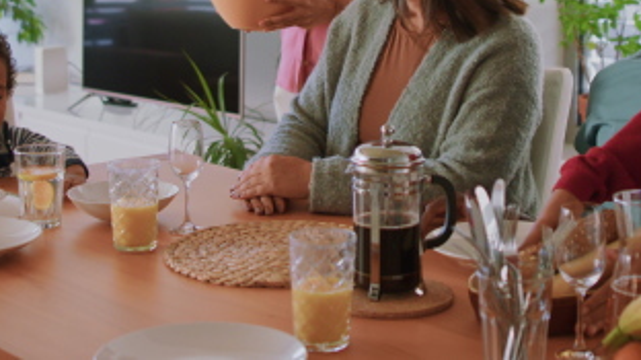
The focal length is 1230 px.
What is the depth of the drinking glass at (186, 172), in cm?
187.2
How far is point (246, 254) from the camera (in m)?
1.740
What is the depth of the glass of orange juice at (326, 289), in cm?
139.3
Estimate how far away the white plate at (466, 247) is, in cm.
171.9
